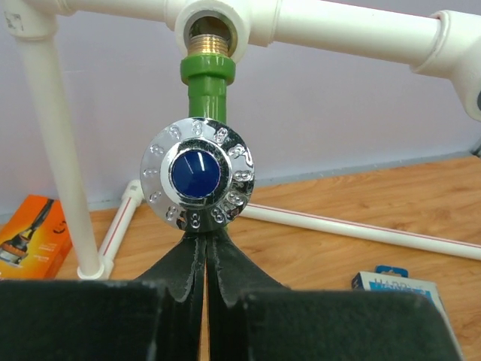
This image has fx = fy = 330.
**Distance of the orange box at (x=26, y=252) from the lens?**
46.5 centimeters from the camera.

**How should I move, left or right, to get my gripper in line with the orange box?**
The answer is left.

